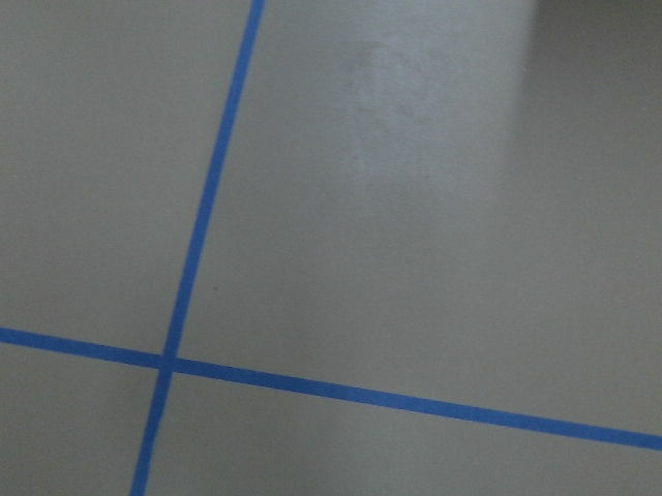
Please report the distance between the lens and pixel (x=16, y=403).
Roughly 33.0 centimeters.
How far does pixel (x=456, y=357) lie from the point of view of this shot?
I'd say 33.7 centimeters.
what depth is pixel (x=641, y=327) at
It's about 34.1 centimeters away.
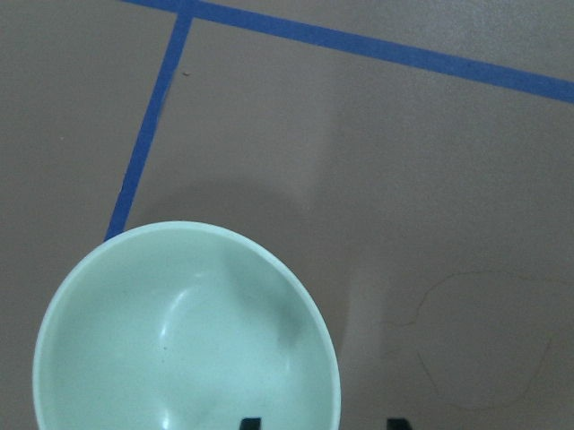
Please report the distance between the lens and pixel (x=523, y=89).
Roughly 20.2 centimeters.
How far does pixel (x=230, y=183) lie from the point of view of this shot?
I'd say 22.8 centimeters.
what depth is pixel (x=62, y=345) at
It's about 18.6 centimeters away.
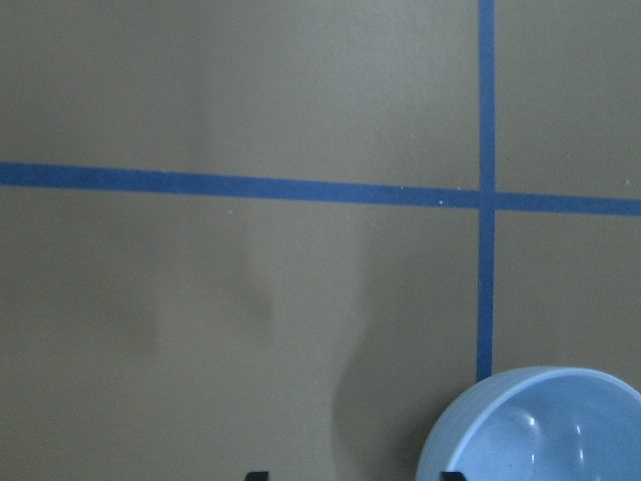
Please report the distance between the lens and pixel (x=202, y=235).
Roughly 22.1 centimeters.
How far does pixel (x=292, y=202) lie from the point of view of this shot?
I'd say 23.1 centimeters.
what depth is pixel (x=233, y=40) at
It's about 22.3 centimeters away.
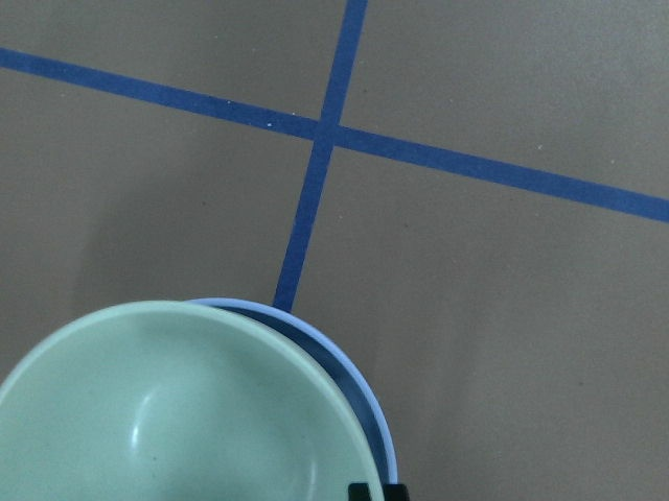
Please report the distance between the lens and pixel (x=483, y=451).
Roughly 22.6 centimeters.
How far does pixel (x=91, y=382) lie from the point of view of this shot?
I'd say 17.9 centimeters.
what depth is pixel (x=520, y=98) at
It's about 22.2 centimeters away.
